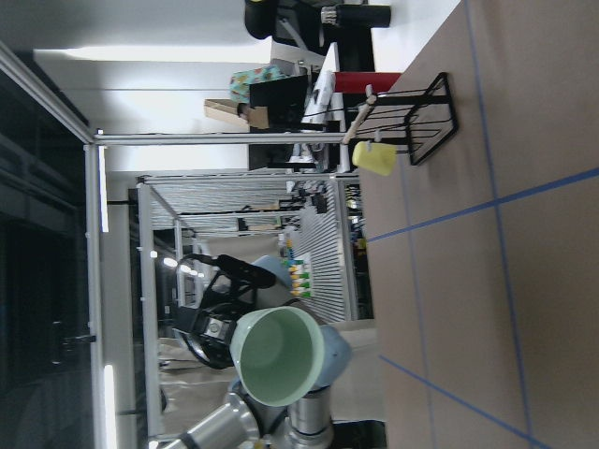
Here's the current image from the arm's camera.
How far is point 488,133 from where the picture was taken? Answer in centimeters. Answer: 81.1 cm.
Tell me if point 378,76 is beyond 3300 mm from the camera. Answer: No.
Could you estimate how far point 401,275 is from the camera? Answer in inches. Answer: 51.5 in.
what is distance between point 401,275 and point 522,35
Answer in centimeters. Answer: 77.1 cm.
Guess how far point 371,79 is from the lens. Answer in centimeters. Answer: 137.4 cm.
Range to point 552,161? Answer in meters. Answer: 0.643 m.
